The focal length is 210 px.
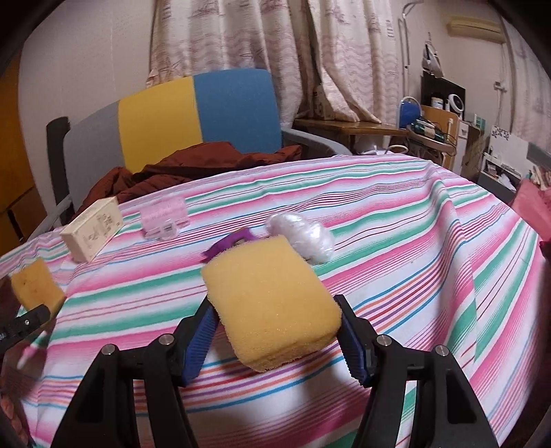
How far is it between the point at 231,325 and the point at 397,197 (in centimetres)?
31.3

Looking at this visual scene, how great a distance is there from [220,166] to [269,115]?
55.8 centimetres

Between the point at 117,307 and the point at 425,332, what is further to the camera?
the point at 117,307

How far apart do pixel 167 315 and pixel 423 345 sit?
0.20 metres

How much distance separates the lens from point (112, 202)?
0.24 meters

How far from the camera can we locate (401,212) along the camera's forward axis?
0.831ft

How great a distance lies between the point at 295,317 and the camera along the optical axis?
9.2 cm

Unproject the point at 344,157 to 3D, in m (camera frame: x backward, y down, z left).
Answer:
(-0.456, -0.199, -0.167)

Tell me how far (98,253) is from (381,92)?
64.66 inches

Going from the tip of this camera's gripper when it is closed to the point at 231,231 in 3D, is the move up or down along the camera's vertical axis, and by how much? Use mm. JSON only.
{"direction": "up", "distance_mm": 48}

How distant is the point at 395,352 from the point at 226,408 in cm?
9.6

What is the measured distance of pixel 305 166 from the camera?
40.4cm

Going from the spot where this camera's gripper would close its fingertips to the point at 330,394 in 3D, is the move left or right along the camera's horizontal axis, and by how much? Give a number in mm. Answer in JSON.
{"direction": "right", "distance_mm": 31}

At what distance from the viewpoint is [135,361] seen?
0.06 m

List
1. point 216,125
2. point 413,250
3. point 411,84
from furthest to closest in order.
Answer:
point 411,84 → point 216,125 → point 413,250

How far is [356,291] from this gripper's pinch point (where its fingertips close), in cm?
7.3

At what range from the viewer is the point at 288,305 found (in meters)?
0.10

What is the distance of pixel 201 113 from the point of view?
2.468 feet

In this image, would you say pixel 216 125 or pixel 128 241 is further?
pixel 216 125

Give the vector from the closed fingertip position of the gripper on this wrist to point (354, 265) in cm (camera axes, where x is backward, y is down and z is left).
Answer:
(-5.4, -1.4, -7.3)

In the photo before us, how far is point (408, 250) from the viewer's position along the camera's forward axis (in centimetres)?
19.2

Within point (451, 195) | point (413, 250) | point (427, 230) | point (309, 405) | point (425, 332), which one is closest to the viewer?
point (309, 405)

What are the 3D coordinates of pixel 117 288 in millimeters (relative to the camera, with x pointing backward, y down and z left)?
(-171, 49, 161)

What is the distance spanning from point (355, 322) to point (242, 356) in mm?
53

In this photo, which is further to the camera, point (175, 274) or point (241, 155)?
point (241, 155)

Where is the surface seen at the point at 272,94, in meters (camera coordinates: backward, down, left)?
(-0.825, -0.689, 0.007)

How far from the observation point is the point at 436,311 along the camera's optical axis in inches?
4.90
